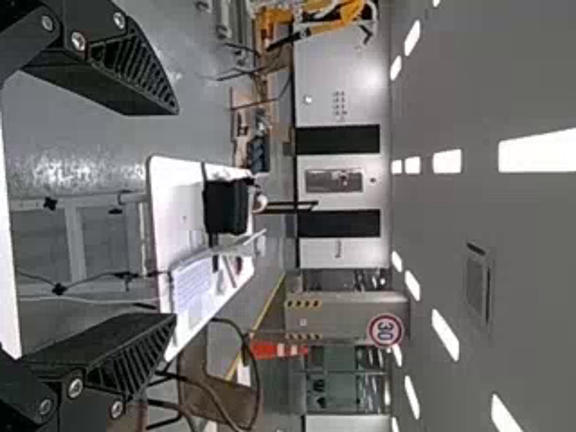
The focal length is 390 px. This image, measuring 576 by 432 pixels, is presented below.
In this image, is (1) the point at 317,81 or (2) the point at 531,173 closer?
(2) the point at 531,173

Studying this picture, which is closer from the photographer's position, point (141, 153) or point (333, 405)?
point (141, 153)

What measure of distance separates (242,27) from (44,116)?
12.222ft

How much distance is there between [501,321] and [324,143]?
17.940ft

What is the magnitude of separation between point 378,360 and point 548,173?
279.32 inches

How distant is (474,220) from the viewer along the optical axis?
4018 millimetres

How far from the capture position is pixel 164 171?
1.18 metres

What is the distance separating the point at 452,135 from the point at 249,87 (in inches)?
106.88

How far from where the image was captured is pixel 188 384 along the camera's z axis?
1937 millimetres

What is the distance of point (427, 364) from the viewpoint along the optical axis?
20.036 feet

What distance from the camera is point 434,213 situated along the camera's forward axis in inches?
217.09

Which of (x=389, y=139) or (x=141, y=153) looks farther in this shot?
(x=389, y=139)

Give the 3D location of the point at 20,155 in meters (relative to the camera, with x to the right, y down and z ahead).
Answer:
(-1.056, -0.240, 1.612)

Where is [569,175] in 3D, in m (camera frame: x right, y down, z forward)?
(1.814, -0.261, 2.366)

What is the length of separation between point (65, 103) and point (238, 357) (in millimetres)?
3470

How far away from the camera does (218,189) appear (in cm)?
148.2

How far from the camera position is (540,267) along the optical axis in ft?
9.01

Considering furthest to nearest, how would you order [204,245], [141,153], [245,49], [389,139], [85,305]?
[389,139], [245,49], [141,153], [85,305], [204,245]

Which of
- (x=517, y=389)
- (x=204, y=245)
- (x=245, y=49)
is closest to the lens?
(x=204, y=245)

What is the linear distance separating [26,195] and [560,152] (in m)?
3.00

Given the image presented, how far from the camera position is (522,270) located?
300.8cm

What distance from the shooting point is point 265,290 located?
6.52m

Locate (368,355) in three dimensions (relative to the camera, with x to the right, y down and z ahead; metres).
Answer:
(1.830, 3.174, 8.742)
